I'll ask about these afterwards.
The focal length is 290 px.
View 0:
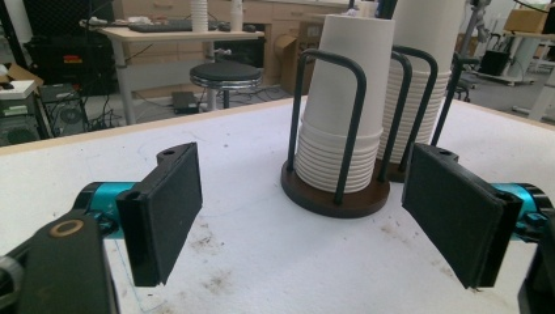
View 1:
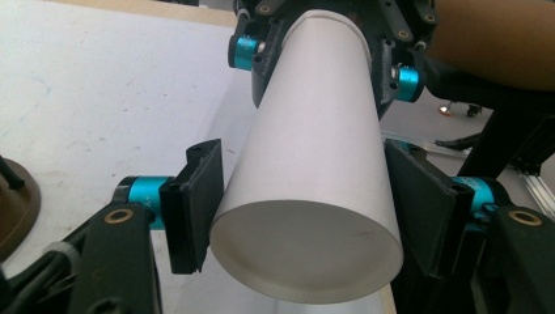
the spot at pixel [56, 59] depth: 0.32 m
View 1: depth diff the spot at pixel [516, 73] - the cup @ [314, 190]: 0.23 m
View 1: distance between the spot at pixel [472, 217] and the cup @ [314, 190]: 0.04 m
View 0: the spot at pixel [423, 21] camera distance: 0.26 m
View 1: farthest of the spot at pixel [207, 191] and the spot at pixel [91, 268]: the spot at pixel [207, 191]
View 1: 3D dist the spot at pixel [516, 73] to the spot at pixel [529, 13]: 0.06 m
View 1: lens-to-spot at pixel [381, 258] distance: 0.08 m
